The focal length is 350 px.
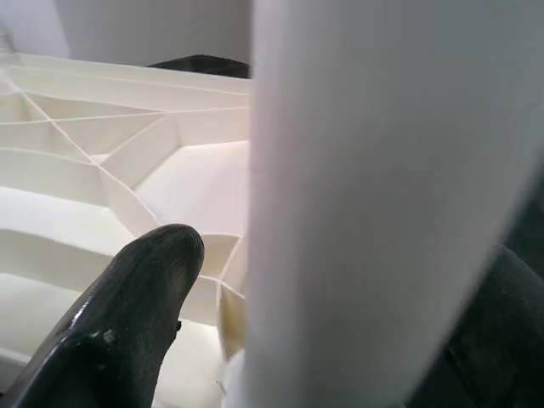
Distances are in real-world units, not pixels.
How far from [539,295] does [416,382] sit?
2.9 centimetres

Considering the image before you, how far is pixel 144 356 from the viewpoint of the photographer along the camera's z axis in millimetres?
62

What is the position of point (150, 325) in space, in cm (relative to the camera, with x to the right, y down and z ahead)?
(-2.3, 2.4, 6.6)

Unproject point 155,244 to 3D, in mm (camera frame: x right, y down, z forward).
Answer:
(-26, 10, 77)

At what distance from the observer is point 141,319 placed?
64mm

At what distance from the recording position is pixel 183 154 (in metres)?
0.281

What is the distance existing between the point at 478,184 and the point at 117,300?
6.2 cm

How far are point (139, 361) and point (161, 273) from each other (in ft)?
0.060

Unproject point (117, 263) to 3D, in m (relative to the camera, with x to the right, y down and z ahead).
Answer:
(-0.032, 0.013, 0.071)

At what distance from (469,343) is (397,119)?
5.0 cm

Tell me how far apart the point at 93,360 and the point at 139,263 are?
0.065 feet

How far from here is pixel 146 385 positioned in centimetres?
6.2

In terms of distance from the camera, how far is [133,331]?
0.061m

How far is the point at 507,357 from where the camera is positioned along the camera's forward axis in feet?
0.199

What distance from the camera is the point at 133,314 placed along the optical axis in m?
0.062

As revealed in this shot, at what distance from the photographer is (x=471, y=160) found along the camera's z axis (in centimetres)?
4.8

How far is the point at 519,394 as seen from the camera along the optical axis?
6.3 cm

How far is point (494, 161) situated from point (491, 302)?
29 millimetres
